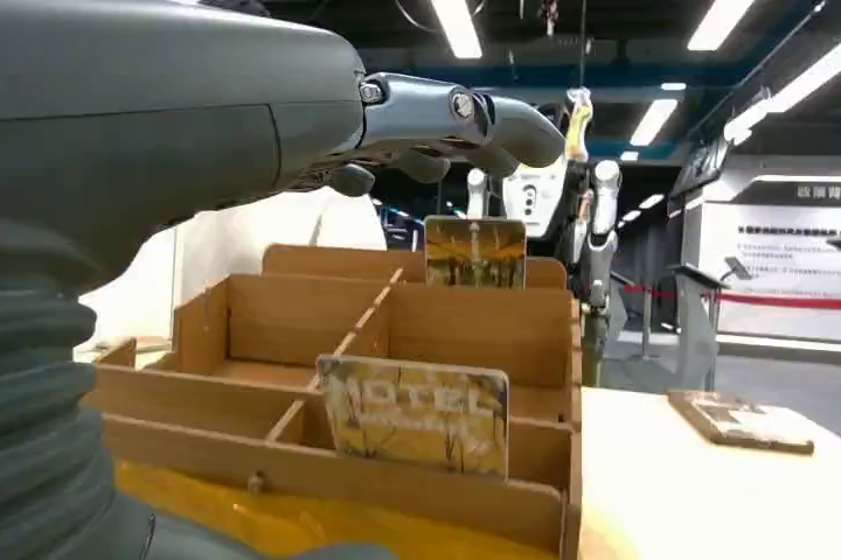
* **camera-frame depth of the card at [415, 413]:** 14.4 cm
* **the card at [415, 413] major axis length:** 5.3 cm
